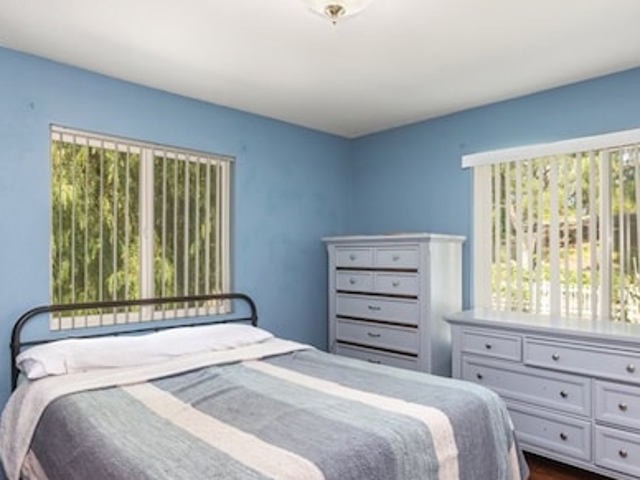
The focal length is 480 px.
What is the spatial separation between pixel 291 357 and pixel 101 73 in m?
2.17

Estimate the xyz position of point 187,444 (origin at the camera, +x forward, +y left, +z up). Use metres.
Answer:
(1.68, 0.45, -0.71)

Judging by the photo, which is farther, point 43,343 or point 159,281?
point 159,281

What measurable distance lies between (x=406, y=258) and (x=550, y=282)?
3.44 ft

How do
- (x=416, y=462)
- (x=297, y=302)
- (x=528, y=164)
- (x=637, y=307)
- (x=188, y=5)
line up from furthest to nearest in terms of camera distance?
(x=297, y=302)
(x=528, y=164)
(x=637, y=307)
(x=188, y=5)
(x=416, y=462)

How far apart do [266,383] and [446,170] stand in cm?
243

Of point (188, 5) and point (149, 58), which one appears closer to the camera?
point (188, 5)

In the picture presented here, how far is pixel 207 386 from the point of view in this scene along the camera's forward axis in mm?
2366

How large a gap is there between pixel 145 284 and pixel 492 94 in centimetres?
281

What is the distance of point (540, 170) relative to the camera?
11.0 ft

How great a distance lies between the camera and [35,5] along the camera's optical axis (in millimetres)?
2387

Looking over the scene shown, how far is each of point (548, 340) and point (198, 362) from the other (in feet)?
6.69

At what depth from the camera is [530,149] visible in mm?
3332

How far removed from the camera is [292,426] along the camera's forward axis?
5.85 feet

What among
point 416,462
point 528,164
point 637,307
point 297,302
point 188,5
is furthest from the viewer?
point 297,302

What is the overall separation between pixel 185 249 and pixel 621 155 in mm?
3089

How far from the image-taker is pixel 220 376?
2.50m

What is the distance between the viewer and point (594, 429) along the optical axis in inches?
97.6

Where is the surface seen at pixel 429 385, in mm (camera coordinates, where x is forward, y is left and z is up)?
(2196, -526, -691)

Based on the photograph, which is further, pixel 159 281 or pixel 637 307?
pixel 159 281

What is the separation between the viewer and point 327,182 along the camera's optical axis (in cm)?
458

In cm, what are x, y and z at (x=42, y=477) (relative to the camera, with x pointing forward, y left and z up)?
(209, 116, -100)

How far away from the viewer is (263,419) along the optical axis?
6.17 feet
